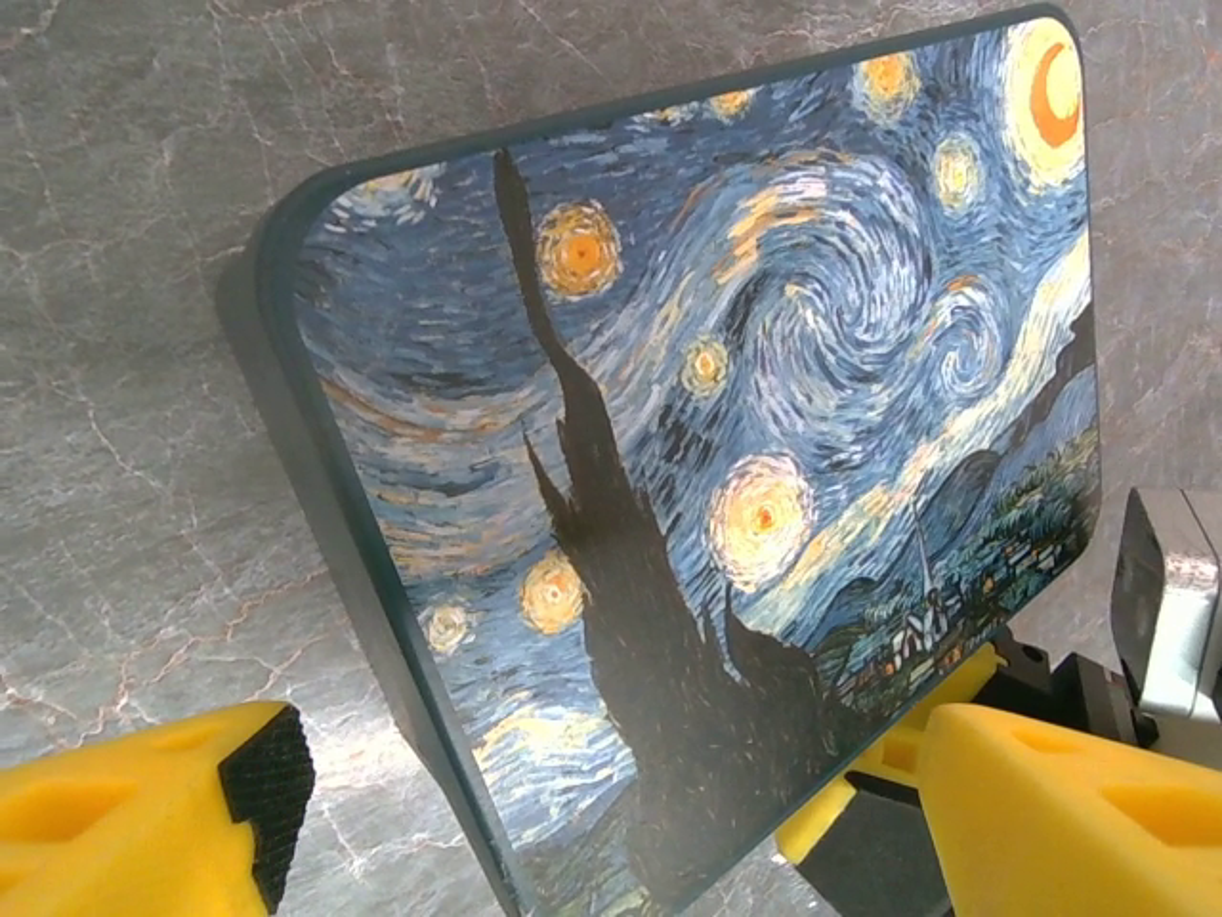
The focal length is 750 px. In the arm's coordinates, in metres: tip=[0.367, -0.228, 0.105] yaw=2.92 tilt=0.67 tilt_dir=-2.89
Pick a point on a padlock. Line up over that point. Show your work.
Padlock: at (1180, 602)
Spot straight below the gripper: (551, 693)
Error right in the picture ≈ 0.127 m
Error up in the picture ≈ -0.006 m (measured parallel to the ground, though from here the point appears above the landing spot)
Picture right, in the arm's axes = (cos(yaw), sin(yaw)) = (cos(2.92), sin(2.92)) = (-0.976, 0.220)
Picture up, in the arm's axes = (-sin(yaw), cos(yaw)) = (-0.220, -0.976)
Move = error right × picture right + error up × picture up = 0.127 × (-0.976, 0.220) + (-0.006) × (-0.220, -0.976) = (-0.123, 0.034) m
New position = tip + move = (0.367, -0.228) + (-0.123, 0.034) = (0.244, -0.194) m
Distance to move = √((-0.123)² + 0.034²) = 0.128 m
Lined up already (within 0.02 m)? 0.128 ≥ 0.02, so no
